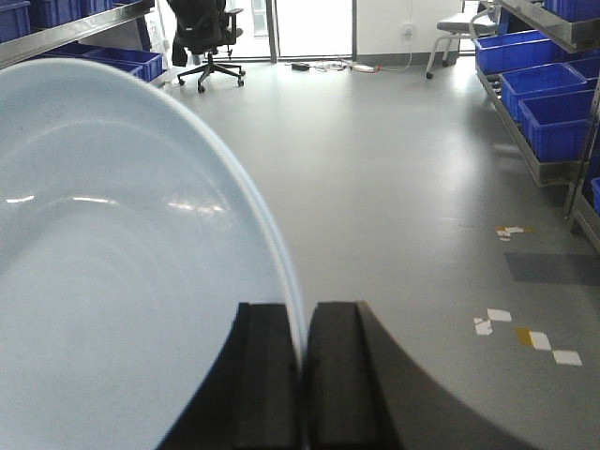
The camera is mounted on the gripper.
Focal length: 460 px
- what is distance of the pale blue plate at (121, 273) to the camera
- 0.5ft
- I want to know how far the spot at pixel (139, 271) is from the camera.
- 0.5ft
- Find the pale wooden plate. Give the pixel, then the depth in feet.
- not in the image
- Checking: how far is the spot at pixel (444, 151) from my camera right now?
- 8.7ft
